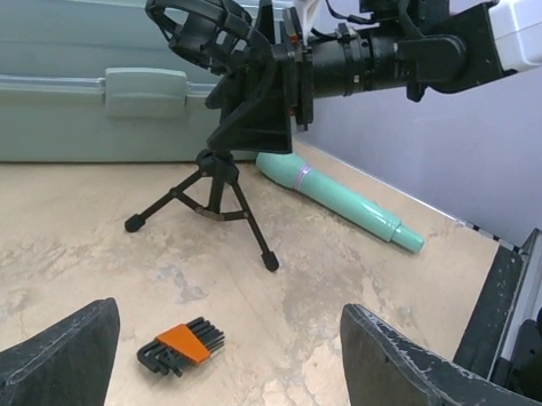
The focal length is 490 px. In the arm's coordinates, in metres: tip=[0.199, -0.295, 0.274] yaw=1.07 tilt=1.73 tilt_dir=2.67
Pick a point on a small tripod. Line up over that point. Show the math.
Small tripod: pixel (215, 160)
Where the gripper would land: below the image
Gap right in the image: about -0.008 m
Gap up in the image: about 0.347 m
Image right, in the arm's axes = (cos(yaw), sin(yaw)) = (cos(1.07), sin(1.07)) = (0.480, 0.877)
Image up, in the arm's axes = (-sin(yaw), cos(yaw)) = (-0.877, 0.480)
Move = gap right * image right + gap up * image up = -0.008 * (0.480, 0.877) + 0.347 * (-0.877, 0.480) = (-0.308, 0.160) m
Target = tip + move = (0.199, -0.295) + (-0.308, 0.160) = (-0.109, -0.135) m
Distance to move = sqrt((-0.308)^2 + 0.160^2) = 0.347 m
Lined up before moving (within 0.02 m)? 0.347 >= 0.02, so no
